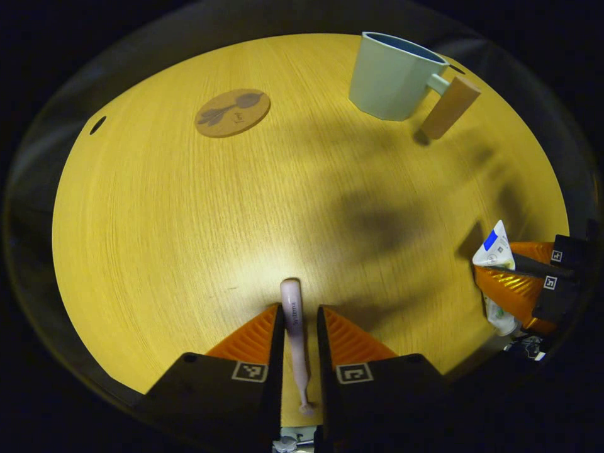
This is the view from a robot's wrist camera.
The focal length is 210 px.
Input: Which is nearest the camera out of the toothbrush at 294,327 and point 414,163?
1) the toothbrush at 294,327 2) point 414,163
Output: 1
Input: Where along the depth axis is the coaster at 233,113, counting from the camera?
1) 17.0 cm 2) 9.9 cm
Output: 1
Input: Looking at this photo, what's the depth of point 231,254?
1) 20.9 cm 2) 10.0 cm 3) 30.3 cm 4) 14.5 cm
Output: 4
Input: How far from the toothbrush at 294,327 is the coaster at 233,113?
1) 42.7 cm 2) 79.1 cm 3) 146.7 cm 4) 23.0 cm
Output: 4
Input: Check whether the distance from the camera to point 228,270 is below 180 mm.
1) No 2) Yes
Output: 2
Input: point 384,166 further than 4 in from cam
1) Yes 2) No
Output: 1
